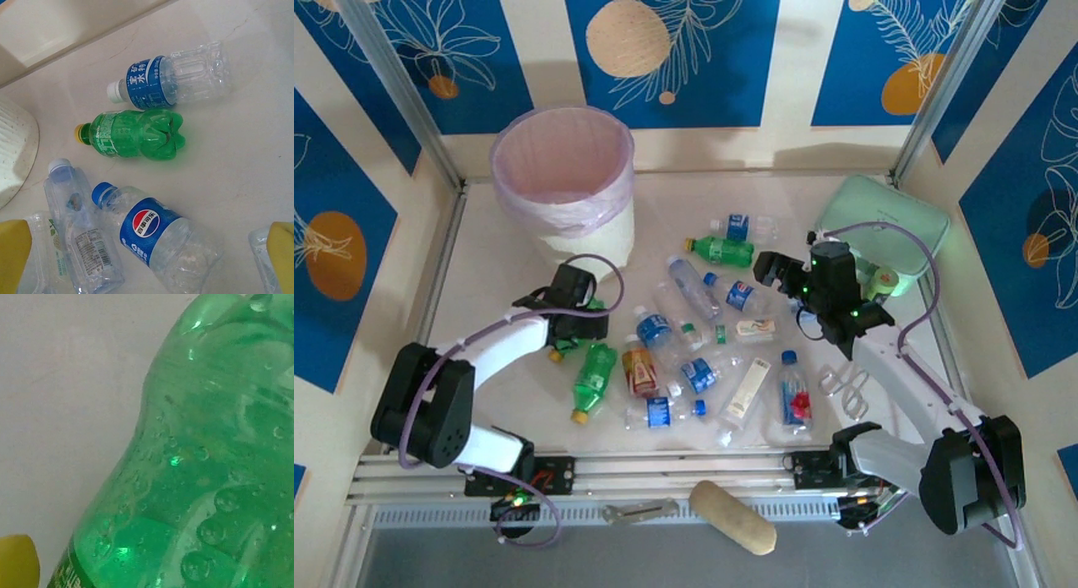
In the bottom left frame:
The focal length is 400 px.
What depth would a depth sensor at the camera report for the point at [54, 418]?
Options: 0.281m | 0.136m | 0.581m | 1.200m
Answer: 0.136m
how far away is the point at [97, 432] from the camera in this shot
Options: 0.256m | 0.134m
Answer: 0.134m
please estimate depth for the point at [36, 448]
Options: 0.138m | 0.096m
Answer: 0.138m
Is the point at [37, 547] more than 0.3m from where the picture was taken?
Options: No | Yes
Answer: No
